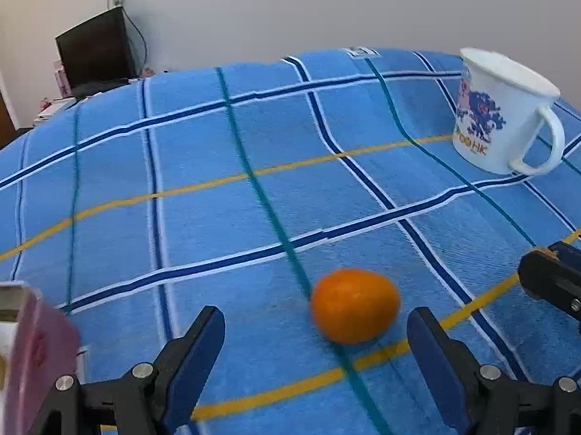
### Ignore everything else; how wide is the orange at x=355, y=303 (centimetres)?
4.0cm

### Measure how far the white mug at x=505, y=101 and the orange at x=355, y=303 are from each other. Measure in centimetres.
19.6cm

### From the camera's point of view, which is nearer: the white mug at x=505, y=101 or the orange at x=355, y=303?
the orange

